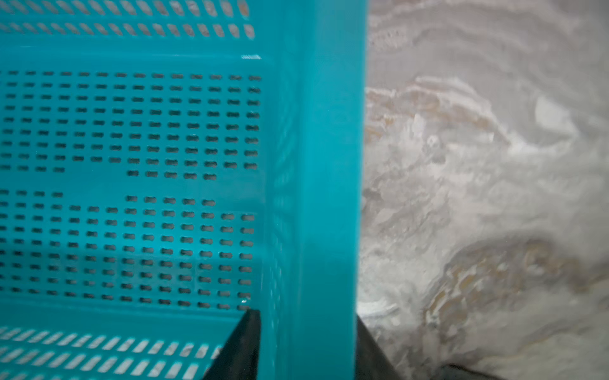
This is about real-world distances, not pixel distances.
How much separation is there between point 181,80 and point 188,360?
0.538 feet

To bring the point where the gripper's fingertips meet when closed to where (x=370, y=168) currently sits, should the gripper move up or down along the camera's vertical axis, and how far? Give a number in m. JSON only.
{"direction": "up", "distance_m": 0.066}

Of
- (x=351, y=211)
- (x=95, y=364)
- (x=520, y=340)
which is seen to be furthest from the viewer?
(x=520, y=340)

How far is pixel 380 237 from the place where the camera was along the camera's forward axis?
0.154 meters

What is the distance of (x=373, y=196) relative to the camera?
15.6 centimetres

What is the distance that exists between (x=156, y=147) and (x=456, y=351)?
0.812ft

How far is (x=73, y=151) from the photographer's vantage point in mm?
149

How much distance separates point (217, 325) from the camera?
13.7 cm

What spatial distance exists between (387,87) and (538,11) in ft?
0.387

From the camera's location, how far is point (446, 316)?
14.9cm

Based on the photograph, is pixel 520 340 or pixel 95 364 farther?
pixel 520 340

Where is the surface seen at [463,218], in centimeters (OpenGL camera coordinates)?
(11.6, -1.8, -15.1)

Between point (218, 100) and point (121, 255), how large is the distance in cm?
12.1

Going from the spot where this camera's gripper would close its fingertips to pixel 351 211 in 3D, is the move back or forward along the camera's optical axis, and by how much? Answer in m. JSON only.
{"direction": "back", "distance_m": 0.043}

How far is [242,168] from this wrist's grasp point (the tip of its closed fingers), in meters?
0.093

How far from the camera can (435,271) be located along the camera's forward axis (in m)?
0.151

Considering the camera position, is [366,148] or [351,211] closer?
[351,211]

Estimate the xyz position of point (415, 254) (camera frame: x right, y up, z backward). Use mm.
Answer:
(82, -42, -152)

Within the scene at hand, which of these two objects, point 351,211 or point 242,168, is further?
point 242,168

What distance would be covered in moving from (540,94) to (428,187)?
99 mm

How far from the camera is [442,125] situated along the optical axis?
0.154 meters

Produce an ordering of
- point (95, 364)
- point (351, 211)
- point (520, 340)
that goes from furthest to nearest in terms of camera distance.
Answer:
point (520, 340) > point (95, 364) > point (351, 211)

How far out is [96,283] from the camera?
0.147 meters

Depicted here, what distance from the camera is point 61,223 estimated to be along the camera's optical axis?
14.9cm

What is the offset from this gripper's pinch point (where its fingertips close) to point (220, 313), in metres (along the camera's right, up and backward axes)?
(-0.054, -0.026, -0.047)

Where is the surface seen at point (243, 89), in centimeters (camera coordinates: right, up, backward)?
(-3.9, 6.5, -14.6)

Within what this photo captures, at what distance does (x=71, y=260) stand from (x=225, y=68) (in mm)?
165
